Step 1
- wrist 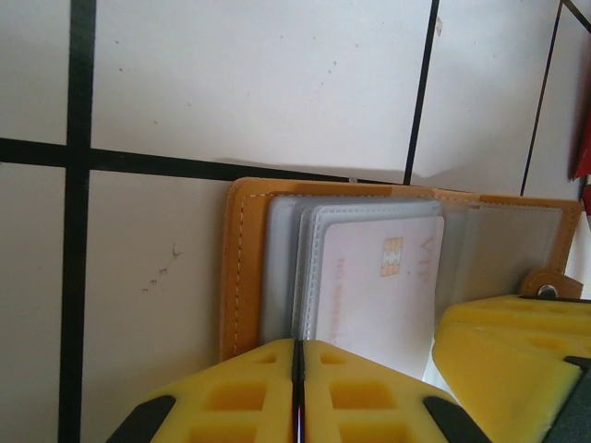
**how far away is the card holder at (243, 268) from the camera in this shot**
9 cm

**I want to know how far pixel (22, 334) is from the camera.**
7 cm

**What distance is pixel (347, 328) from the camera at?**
10 cm

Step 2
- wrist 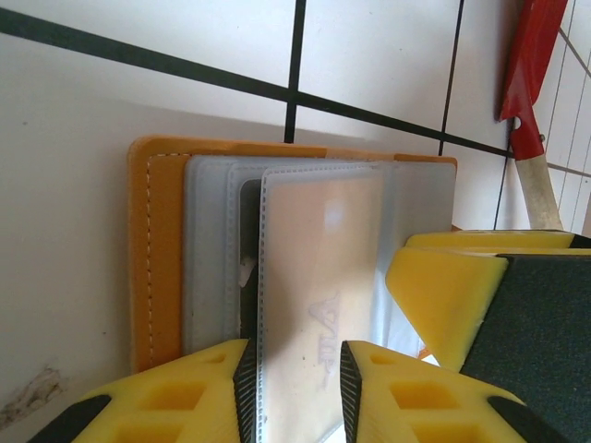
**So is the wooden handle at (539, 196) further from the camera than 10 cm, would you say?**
Yep

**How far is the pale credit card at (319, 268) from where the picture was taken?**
10 cm

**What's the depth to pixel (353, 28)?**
12 cm

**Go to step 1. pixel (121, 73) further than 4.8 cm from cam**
Yep

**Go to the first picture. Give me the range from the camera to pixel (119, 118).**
7 cm

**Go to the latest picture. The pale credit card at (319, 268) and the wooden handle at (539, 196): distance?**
21 cm

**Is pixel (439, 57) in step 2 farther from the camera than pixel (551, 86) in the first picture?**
Nope

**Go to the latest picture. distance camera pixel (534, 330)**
9 cm

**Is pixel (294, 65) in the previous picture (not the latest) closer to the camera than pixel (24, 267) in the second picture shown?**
Nope

